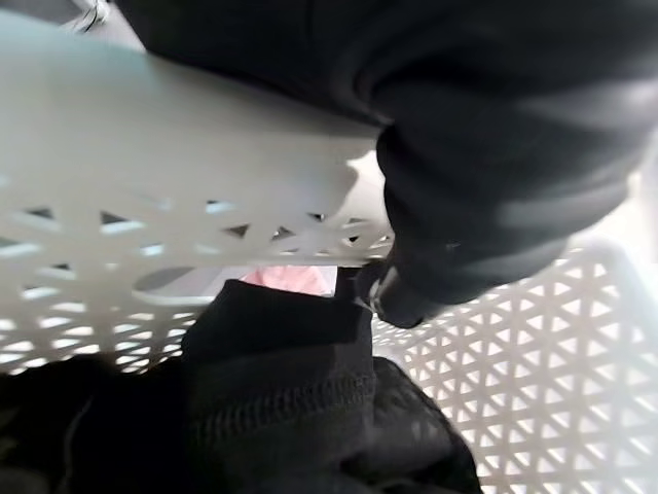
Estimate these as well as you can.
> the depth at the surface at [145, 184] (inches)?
Approx. 2.4 inches.
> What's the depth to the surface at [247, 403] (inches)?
Approx. 3.3 inches.
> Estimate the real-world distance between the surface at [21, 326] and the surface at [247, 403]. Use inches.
Approx. 2.4 inches.
